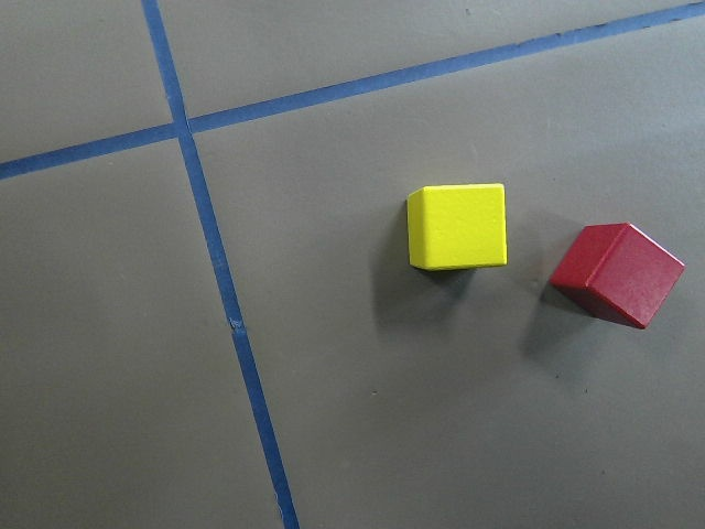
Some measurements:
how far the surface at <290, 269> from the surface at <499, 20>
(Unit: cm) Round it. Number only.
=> 22
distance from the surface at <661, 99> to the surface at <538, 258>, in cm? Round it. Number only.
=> 15
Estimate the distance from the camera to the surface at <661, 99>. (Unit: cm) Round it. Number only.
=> 37
